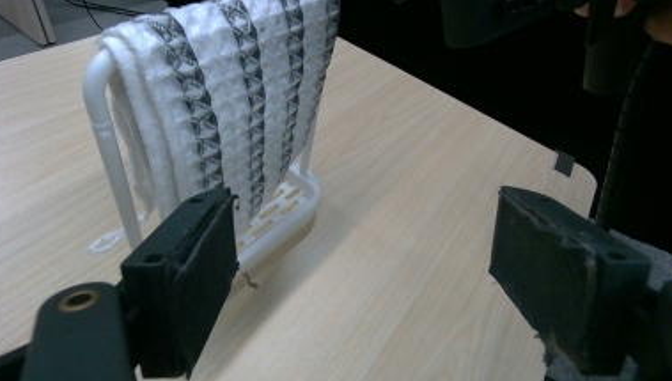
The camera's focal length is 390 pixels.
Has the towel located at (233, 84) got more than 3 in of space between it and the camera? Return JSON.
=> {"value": true}
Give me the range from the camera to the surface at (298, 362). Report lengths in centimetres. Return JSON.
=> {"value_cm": 26.4}
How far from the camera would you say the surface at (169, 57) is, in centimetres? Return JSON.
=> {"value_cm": 14.7}
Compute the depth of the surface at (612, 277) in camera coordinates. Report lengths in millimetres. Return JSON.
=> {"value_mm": 63}
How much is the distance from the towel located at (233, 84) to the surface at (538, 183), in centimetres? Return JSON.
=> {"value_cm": 39.3}
